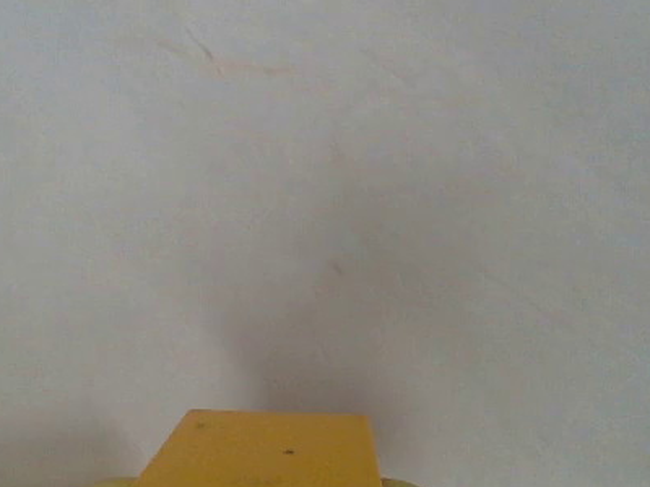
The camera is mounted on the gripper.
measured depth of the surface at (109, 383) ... 5.4 inches.
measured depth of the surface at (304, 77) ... 5.2 inches.
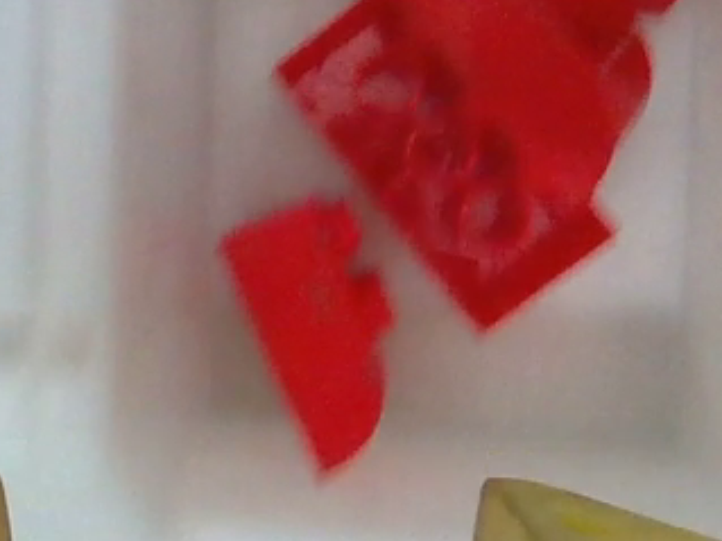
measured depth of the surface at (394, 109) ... 6.4 inches.
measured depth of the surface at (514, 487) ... 3.6 inches.
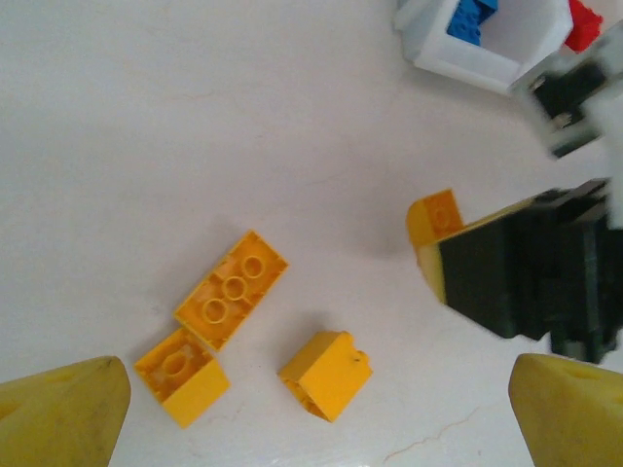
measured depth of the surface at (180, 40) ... 9.8 inches.
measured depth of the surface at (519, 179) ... 14.7 inches.
